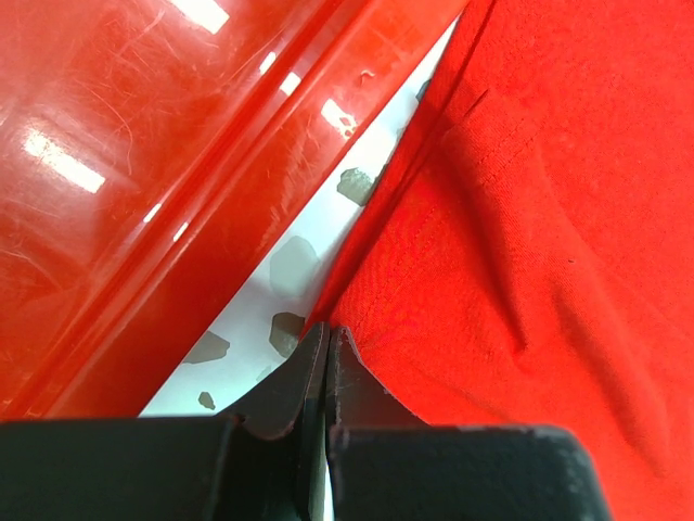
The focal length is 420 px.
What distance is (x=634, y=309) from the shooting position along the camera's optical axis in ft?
0.67

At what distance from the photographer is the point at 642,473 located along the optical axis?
23.2 cm

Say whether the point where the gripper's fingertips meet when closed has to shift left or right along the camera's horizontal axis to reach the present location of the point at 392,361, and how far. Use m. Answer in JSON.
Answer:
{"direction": "right", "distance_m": 0.024}

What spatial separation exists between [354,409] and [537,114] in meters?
0.14

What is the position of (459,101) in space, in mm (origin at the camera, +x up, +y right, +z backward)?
(61, 39, -157)

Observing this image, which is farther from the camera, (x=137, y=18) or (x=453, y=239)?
(x=453, y=239)

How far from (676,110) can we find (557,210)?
0.229 ft

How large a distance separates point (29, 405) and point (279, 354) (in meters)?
0.09

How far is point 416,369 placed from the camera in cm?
17.5

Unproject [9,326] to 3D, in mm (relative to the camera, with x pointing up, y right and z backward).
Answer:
(-20, -112, -135)

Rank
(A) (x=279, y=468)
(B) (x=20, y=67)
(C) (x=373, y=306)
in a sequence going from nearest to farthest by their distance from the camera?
1. (A) (x=279, y=468)
2. (B) (x=20, y=67)
3. (C) (x=373, y=306)

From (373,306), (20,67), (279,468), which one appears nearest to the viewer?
(279,468)

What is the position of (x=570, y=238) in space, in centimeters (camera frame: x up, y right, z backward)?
(1.1, 9.3, -18.1)

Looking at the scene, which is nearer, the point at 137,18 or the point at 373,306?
the point at 137,18

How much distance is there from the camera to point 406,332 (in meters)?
0.17

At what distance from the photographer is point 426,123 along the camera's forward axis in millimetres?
156

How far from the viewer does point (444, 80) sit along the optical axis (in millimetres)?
154

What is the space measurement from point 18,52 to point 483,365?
0.630ft

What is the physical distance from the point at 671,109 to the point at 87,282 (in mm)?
241

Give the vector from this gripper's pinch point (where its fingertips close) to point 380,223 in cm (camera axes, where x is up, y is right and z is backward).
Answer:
(4.0, 1.8, -1.3)

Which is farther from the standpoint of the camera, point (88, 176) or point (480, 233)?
point (480, 233)

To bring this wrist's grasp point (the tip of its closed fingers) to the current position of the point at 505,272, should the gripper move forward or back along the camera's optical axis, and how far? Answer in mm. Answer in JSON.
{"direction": "forward", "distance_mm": 25}

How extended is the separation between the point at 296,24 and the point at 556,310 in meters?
0.15

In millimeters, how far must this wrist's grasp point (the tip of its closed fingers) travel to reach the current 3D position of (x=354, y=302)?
19

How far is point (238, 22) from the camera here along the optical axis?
12.9 centimetres

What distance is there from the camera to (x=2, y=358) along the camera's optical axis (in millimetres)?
137

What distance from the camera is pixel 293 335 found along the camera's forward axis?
0.541 feet
